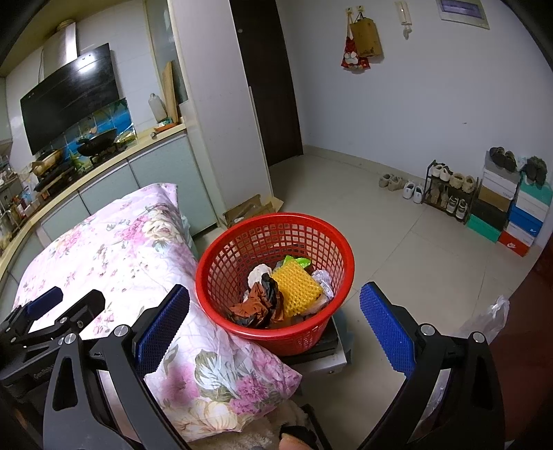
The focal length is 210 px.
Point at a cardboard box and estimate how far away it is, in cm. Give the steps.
Position in the image: (252, 208)
Edge pixels: (224, 217), (279, 199)
Size in pixels = √((279 − 224)² + (217 − 199)²) = 58 px
Physical size ≈ 33.3 cm
Depth = focal length × physical size / size in pixels = 210 × 33.3 / 58 = 120.6 cm
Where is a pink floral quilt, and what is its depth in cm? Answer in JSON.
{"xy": [214, 381], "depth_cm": 14.4}
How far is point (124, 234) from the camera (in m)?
0.351
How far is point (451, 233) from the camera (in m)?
1.020
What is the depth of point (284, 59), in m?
1.739
